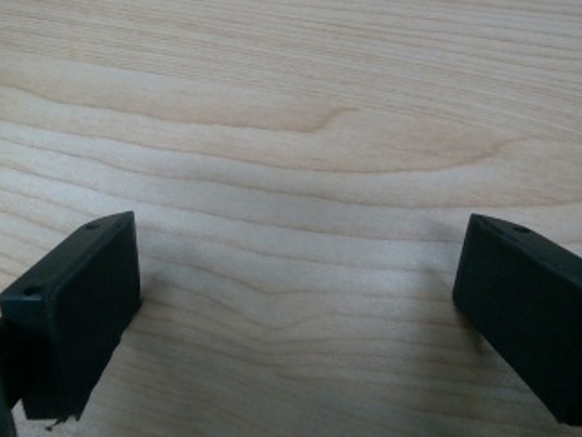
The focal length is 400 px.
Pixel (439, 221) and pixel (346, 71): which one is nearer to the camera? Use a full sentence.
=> Looking at pixel (439, 221) and pixel (346, 71), what sits nearer the lens is pixel (439, 221).
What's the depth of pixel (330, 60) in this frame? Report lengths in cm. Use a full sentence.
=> The distance between the lens and pixel (330, 60) is 14.3 cm.
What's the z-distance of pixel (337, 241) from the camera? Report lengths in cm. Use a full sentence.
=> The range from the camera to pixel (337, 241) is 11.1 cm.
